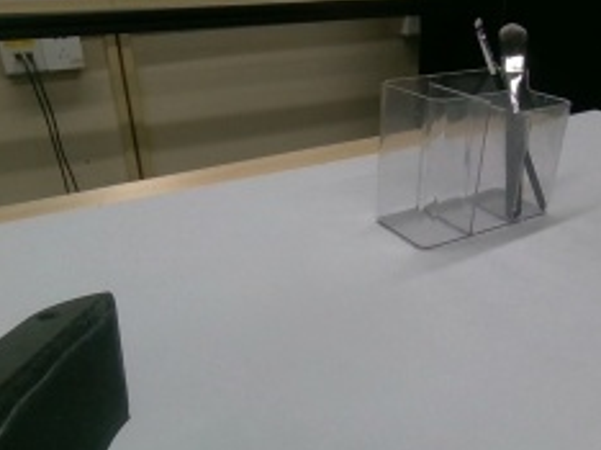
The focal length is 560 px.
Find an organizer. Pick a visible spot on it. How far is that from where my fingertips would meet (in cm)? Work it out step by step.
Where the fingertips would meet: at (382, 312), depth ≈ 11.4 cm
Organizer: at (468, 150), depth ≈ 35.3 cm
Forward = object depth - fingertip depth = 35.3 - 11.4 = 23.9 cm
Right of the fingertips ≈ 7.5 cm
Down from the fingertips ≈ -8.7 cm
Straight-line distance = sqrt(forward^2 + right^2 + down^2) = sqrt(23.9^2 + 7.5^2 + (-8.7)^2) = 26.5 cm
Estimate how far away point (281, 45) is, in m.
1.587
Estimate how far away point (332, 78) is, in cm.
172.0
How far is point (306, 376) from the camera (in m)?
0.265
